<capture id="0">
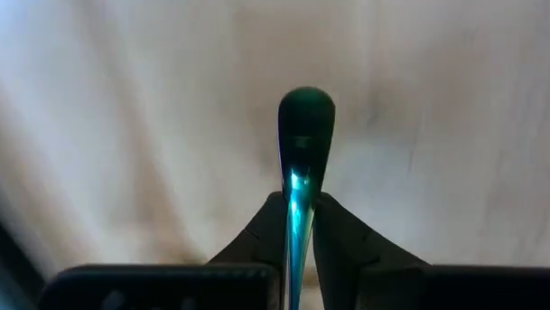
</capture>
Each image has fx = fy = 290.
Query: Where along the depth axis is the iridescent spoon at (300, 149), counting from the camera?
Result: About 0.081m
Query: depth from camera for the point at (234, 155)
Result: About 0.117m
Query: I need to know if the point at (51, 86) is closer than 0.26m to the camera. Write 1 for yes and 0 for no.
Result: 1
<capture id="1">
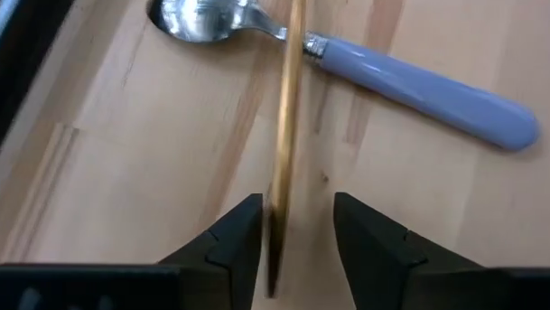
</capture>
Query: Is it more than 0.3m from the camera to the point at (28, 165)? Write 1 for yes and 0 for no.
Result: 0
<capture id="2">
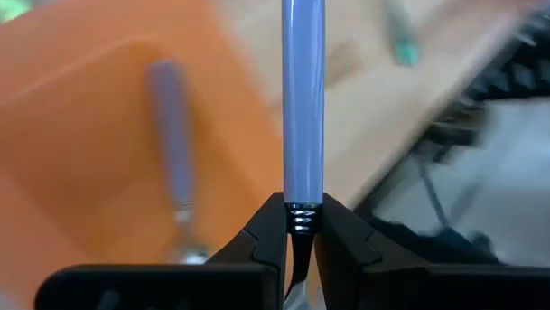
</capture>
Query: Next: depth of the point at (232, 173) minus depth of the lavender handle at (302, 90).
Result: About 0.128m
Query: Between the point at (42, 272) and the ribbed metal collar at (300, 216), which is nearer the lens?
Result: The ribbed metal collar at (300, 216)
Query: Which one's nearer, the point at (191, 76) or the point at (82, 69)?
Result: The point at (82, 69)
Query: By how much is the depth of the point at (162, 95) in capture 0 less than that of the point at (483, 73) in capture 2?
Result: 0.292m
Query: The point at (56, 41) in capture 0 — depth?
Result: About 0.105m
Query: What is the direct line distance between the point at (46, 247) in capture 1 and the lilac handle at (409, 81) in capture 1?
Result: About 0.150m
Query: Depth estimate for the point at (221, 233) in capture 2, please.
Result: About 0.213m
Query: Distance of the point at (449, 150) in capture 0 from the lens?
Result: About 0.104m
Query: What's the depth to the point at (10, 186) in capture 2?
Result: About 0.149m
